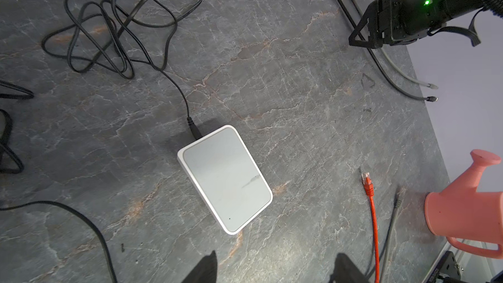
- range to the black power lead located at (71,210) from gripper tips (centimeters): 17.2
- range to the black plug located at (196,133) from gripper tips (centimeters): 17.6
